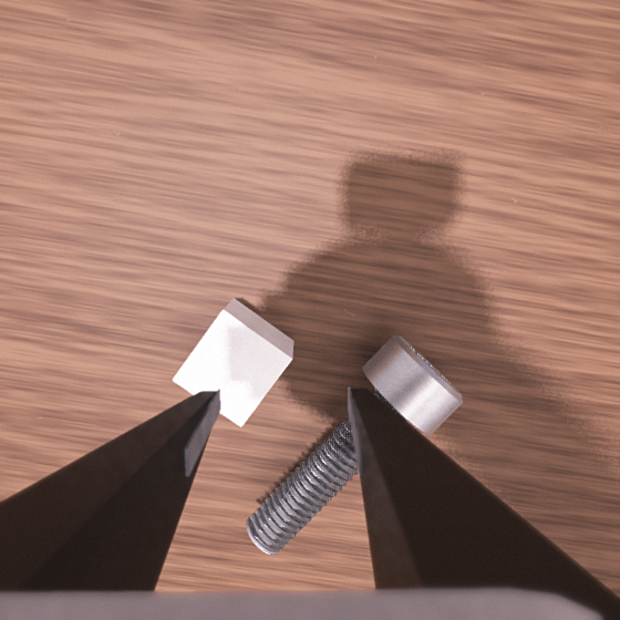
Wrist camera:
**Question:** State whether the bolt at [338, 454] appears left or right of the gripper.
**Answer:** right

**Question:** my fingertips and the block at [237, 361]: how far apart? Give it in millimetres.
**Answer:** 56

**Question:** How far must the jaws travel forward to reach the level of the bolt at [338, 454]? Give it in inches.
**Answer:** 2.2

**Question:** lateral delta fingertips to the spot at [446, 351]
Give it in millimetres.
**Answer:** right 67

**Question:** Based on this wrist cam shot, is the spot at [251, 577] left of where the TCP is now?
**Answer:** Yes

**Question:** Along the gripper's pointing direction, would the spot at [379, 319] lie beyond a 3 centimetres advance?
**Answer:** Yes

